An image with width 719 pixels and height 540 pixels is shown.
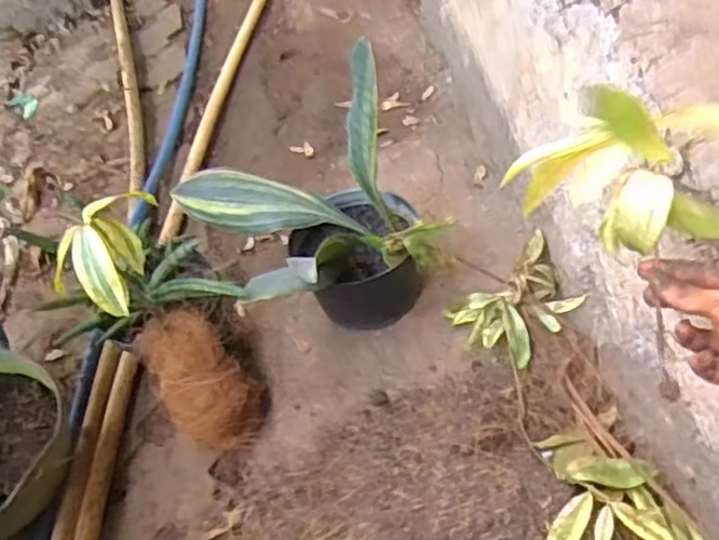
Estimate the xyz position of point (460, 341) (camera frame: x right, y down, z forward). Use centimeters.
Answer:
(11.3, 8.1, 80.0)

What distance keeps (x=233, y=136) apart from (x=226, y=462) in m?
0.561

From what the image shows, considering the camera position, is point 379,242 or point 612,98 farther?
point 379,242

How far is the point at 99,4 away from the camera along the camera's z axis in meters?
1.435

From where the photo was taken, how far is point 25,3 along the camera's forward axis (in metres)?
1.350

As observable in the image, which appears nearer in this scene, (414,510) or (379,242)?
(414,510)

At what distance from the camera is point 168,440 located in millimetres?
782

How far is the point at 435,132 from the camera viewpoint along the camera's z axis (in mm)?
1066

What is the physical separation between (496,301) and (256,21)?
84.7 cm

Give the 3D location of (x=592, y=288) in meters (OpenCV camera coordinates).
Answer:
(0.247, 0.020, 0.756)

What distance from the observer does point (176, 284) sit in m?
0.754

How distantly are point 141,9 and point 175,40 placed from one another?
0.486ft

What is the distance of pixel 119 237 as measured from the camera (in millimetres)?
712

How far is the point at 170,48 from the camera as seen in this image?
1.321 metres

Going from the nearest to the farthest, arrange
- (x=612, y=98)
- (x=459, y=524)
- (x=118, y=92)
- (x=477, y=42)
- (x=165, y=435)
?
1. (x=612, y=98)
2. (x=459, y=524)
3. (x=165, y=435)
4. (x=477, y=42)
5. (x=118, y=92)

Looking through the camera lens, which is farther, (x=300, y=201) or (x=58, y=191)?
(x=58, y=191)

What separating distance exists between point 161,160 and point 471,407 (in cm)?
64.6

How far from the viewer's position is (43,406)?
72.9 centimetres

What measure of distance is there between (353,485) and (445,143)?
0.557 m

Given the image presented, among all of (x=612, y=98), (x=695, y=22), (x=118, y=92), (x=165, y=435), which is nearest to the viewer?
(x=612, y=98)

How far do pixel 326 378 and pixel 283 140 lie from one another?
45.4 cm

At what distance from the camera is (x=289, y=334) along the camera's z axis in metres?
0.839

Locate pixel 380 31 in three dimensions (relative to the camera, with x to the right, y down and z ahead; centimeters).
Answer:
(3.9, -43.6, 130.5)
